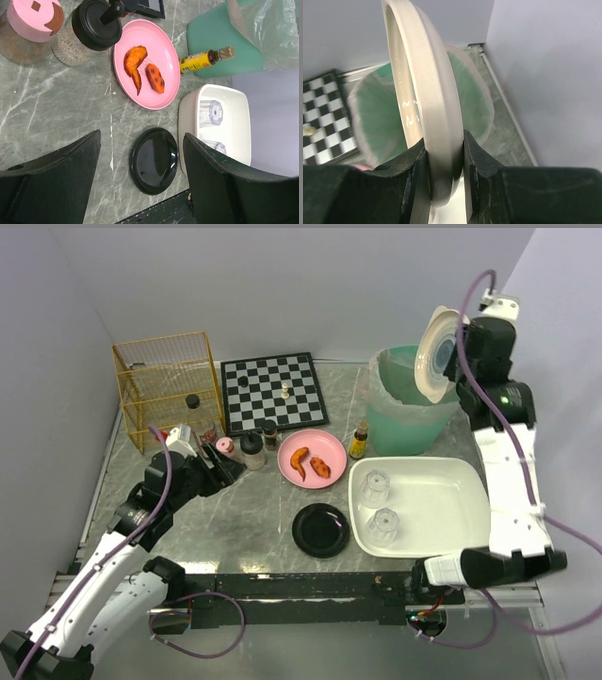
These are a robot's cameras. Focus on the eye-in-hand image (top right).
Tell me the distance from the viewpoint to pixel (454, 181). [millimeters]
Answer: 111 mm
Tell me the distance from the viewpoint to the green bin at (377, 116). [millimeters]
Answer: 356 mm
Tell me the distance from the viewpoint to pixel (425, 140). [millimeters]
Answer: 96 mm
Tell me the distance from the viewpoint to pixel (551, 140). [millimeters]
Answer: 468 mm
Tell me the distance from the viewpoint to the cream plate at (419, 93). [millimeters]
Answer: 91 mm
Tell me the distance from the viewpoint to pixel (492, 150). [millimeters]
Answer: 552 mm
